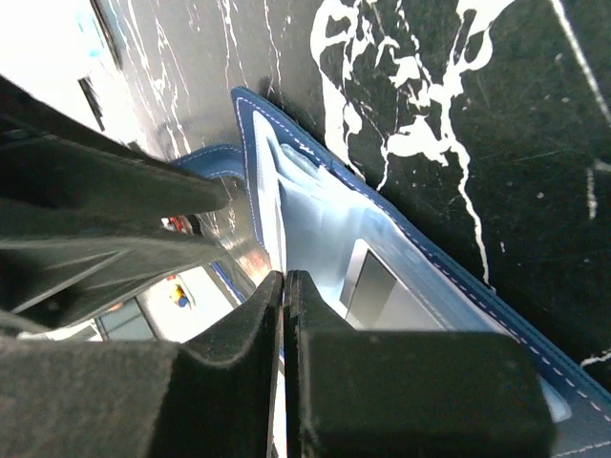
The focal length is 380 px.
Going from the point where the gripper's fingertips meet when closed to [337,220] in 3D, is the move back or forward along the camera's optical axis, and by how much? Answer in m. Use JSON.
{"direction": "back", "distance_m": 0.023}

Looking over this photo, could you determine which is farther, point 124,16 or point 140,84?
point 140,84

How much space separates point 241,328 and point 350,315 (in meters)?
0.091

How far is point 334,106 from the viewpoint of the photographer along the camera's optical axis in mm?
114

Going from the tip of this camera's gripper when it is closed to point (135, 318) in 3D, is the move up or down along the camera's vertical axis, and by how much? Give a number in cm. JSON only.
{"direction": "down", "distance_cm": 54.3}

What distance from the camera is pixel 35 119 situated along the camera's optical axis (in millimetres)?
132

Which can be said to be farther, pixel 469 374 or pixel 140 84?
pixel 140 84

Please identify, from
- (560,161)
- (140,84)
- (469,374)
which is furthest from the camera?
(140,84)

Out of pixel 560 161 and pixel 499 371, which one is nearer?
pixel 499 371

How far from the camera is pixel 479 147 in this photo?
0.263ft

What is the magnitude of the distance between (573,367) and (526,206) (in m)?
0.039

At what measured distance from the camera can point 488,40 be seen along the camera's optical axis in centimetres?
6.8

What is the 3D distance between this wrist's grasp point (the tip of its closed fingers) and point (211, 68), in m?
0.103

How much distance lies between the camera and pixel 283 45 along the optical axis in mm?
120

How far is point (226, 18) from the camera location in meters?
0.141

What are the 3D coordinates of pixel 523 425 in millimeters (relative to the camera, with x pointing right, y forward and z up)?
(17, 30, -15)

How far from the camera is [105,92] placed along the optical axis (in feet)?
1.556

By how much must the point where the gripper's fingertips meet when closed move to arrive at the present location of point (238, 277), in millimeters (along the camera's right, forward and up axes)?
(-55, 197, -24)

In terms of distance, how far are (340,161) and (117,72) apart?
12.75 inches

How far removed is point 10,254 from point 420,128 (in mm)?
147

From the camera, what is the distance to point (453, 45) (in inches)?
2.91

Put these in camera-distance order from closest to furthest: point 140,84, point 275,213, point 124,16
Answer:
point 275,213
point 124,16
point 140,84

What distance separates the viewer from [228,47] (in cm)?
15.1

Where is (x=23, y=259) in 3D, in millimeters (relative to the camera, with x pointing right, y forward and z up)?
(-106, 139, -10)

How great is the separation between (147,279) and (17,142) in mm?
69

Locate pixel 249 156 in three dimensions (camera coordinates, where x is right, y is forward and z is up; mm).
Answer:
(-24, 162, 33)

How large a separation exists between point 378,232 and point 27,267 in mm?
131
